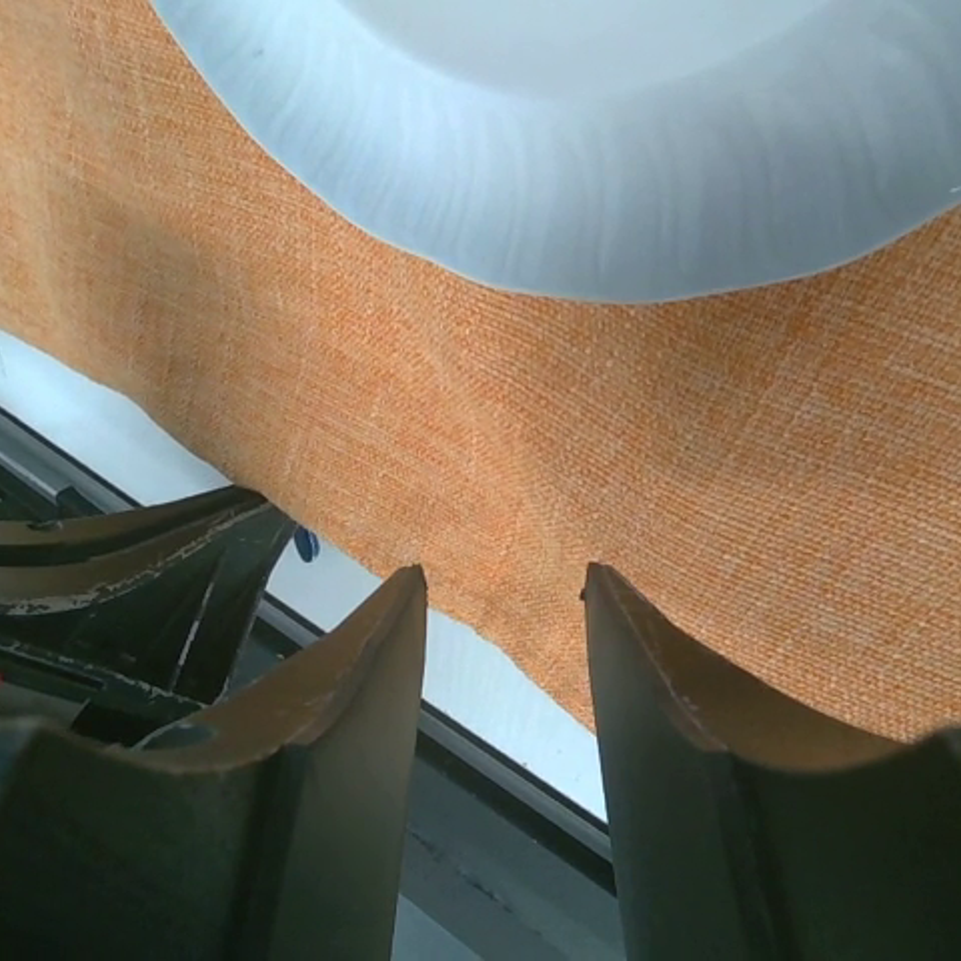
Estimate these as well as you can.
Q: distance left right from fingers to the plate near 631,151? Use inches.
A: right by 0.8
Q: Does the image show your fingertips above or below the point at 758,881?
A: above
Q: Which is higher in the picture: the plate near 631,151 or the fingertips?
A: the plate near 631,151
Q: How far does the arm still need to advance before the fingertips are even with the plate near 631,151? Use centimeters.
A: 3.8
